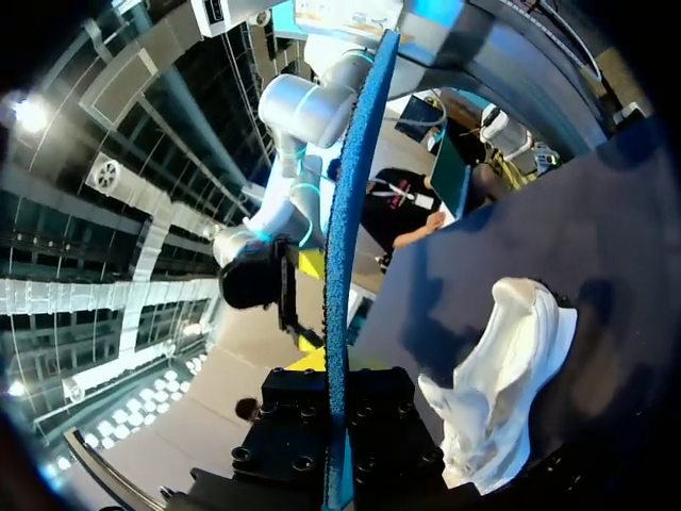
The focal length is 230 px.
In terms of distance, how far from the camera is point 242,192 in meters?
5.981

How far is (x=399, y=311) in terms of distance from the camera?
0.711 metres

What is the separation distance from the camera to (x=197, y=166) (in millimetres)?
4378

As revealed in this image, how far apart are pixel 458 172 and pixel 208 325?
7.509 m

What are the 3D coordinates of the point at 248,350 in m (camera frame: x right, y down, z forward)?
(-1.117, 1.115, 2.469)

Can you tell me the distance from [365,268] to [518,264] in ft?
6.772

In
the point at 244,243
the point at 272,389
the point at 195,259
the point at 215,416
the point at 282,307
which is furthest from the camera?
the point at 195,259

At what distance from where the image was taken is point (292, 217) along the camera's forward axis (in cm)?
46.8

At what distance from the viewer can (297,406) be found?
0.068 metres

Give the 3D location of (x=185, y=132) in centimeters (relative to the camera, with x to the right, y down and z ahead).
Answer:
(-343.6, -287.3, 356.5)

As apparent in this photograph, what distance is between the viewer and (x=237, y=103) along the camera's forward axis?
13.589ft

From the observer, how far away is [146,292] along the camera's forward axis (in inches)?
144.70

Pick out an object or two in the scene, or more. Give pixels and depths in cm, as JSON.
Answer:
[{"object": "shoe", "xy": [500, 373], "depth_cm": 19.9}, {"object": "insole", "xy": [341, 213], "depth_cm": 6.3}]

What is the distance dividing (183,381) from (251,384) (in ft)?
14.673

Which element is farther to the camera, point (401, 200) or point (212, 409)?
point (212, 409)

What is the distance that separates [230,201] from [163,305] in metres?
3.626

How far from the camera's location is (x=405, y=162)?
2.368 meters
